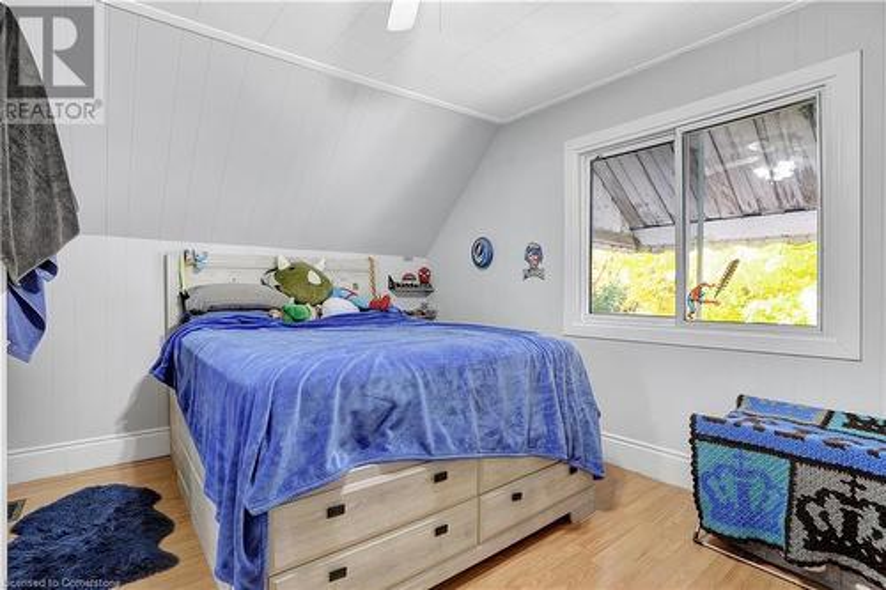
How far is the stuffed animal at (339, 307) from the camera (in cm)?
327.5
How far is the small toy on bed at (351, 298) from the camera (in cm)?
356.4
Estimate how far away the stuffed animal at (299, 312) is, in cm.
286.9
